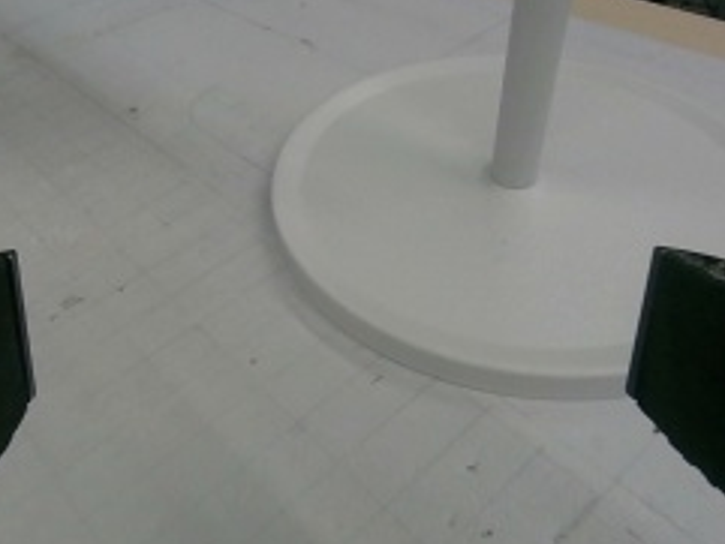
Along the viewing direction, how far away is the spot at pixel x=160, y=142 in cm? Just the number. 33.0
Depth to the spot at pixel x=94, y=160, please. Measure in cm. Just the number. 32.0
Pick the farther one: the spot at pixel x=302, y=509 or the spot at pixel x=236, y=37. spot at pixel x=236, y=37
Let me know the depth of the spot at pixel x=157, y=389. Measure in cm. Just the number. 22.2
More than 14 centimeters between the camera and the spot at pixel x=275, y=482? Yep.
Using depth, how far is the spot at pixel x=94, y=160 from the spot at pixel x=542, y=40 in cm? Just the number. 21.8
